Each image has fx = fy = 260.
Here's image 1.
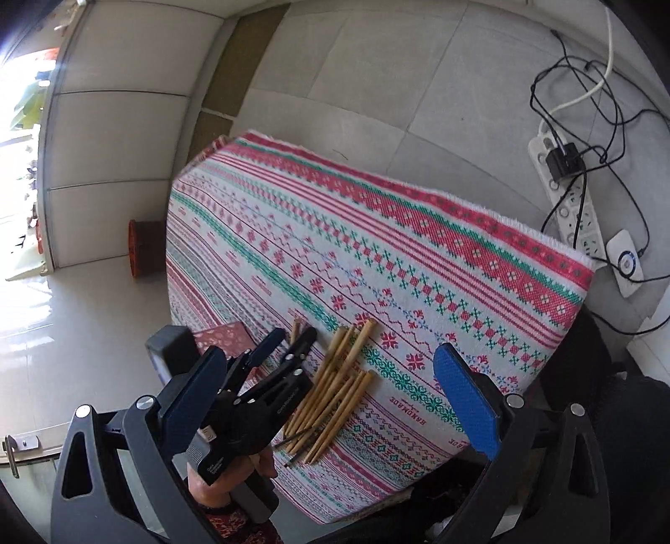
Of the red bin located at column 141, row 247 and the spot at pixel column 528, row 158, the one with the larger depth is the red bin located at column 141, row 247.
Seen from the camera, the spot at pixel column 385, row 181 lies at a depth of 0.208 meters.
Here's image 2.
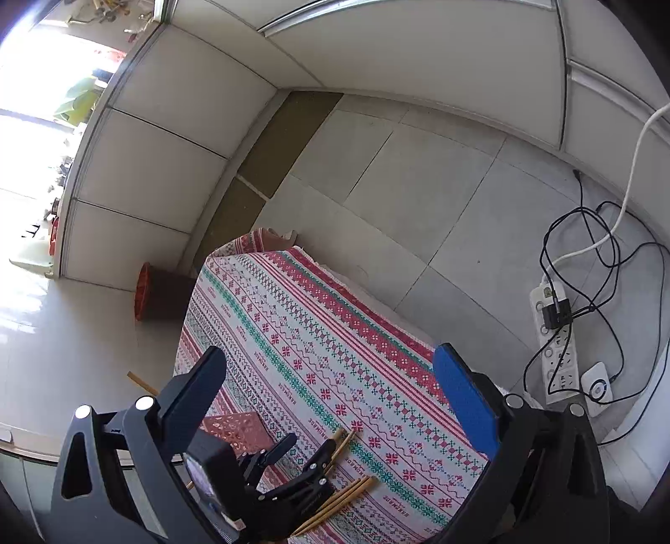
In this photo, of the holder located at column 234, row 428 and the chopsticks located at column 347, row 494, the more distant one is the holder.
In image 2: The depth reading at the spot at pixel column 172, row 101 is 0.670 meters.
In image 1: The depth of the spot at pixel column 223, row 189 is 0.322 meters.
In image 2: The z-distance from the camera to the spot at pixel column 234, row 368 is 0.405 meters.
